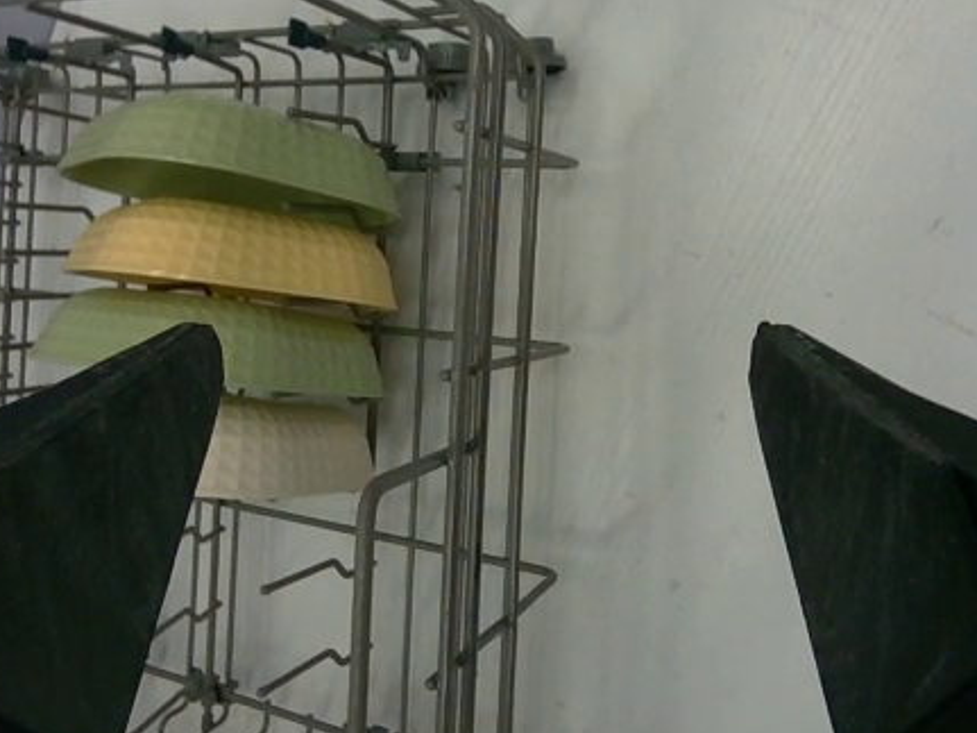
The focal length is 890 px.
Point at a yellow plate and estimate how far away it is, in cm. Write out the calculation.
Pixel: (230, 250)
Edge pixels: (84, 232), (387, 270)
Size in the image = √((387 − 84)² + (270 − 232)²) = 305 px
Physical size ≈ 13.0 cm
Depth = focal length × physical size / size in the image = 890 × 13.0 / 305 = 37.9 cm
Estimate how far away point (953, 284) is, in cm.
37.5
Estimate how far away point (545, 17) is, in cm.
46.0
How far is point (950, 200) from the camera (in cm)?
37.7
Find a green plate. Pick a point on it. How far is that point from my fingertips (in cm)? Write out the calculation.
Where the fingertips would meet: at (481, 343), depth ≈ 14.9 cm
Green plate: at (175, 144), depth ≈ 34.2 cm
Forward = object depth − fingertip depth = 34.2 − 14.9 = 19.3 cm
Right of the fingertips ≈ -12.6 cm
Down from the fingertips ≈ -5.6 cm
Distance = √(forward² + right² + down²) = √(19.3² + (-12.6)² + (-5.6)²) = 23.7 cm
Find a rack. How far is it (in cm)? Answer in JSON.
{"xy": [291, 620], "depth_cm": 49.6}
